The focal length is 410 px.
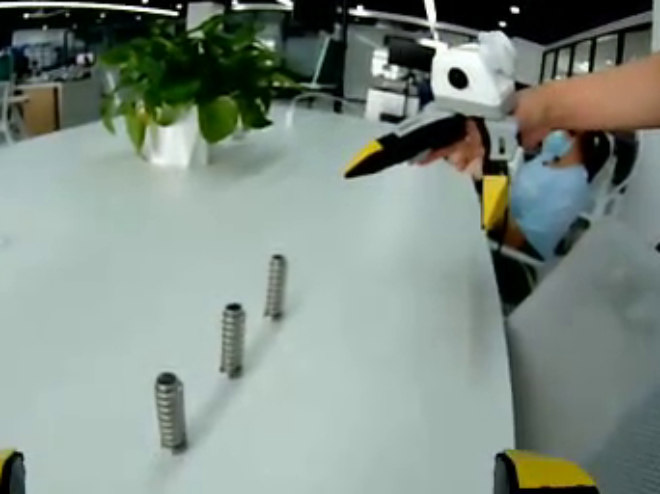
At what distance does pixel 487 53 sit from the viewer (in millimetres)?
343

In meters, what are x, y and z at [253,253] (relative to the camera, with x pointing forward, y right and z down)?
(0.458, -0.086, 0.007)

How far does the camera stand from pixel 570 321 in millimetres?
327

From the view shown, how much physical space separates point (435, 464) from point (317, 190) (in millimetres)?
541

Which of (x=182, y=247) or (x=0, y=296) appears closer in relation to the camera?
(x=0, y=296)

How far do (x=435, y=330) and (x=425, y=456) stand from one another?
0.153 meters

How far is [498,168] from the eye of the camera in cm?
37.5

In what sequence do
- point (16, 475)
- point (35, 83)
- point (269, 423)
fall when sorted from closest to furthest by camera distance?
point (16, 475) → point (269, 423) → point (35, 83)

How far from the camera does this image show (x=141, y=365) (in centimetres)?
26.8

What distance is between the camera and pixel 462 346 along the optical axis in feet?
1.191

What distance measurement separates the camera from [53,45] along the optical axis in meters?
4.651

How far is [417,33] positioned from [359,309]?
20.512 feet

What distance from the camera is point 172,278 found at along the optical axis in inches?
15.08

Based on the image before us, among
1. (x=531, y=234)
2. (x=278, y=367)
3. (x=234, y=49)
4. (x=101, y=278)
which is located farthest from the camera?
(x=531, y=234)

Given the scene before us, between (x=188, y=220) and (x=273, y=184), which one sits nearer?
(x=188, y=220)

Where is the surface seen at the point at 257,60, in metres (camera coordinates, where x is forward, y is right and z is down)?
(0.684, -0.118, -0.341)

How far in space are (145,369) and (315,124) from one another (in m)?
1.294

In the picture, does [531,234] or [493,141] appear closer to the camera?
[493,141]

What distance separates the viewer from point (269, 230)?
0.525 m

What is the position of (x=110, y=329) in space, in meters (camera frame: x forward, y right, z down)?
(0.297, -0.179, 0.066)

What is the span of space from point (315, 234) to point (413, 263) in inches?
5.23

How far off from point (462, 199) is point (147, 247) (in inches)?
25.25

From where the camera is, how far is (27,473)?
0.528ft
